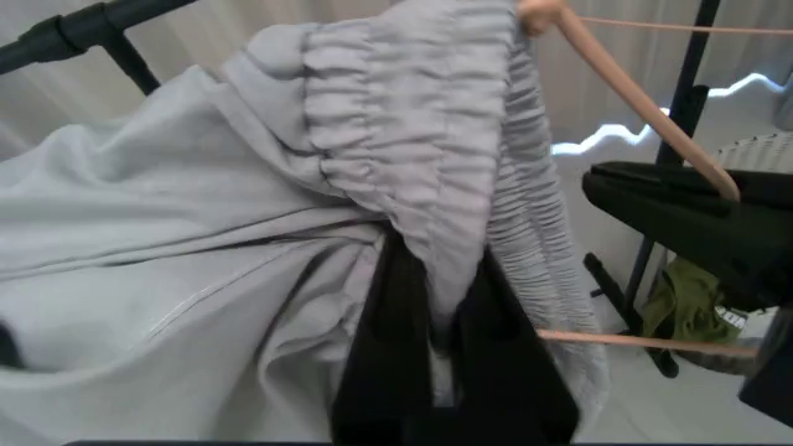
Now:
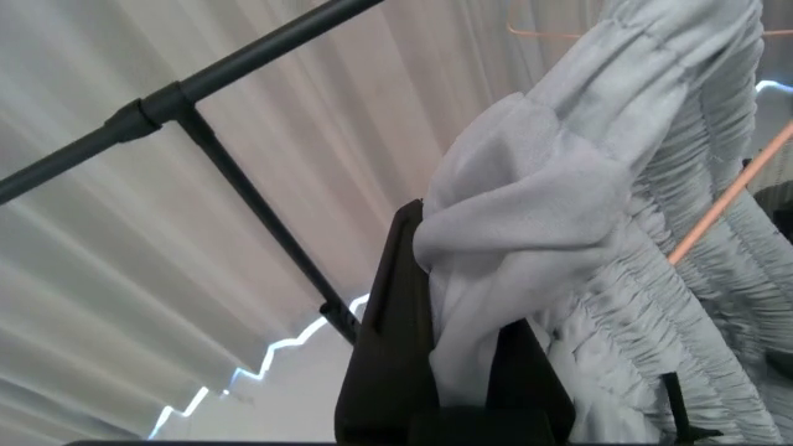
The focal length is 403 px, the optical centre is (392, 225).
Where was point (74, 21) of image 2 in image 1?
out of view
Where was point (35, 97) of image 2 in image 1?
out of view
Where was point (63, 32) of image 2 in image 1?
out of view
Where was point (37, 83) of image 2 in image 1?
out of view
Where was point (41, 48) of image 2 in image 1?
out of view
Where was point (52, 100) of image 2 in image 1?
out of view
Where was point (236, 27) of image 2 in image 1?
out of view
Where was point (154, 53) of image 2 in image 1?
out of view
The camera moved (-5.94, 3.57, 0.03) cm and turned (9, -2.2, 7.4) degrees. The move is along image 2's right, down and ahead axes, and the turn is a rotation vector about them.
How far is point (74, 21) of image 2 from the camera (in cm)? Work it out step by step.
In image 1: out of view, so can't triangulate
Estimated depth ~ 88.0 cm
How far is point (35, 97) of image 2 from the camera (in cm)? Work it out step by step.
In image 1: out of view, so can't triangulate
Estimated depth ~ 93.0 cm
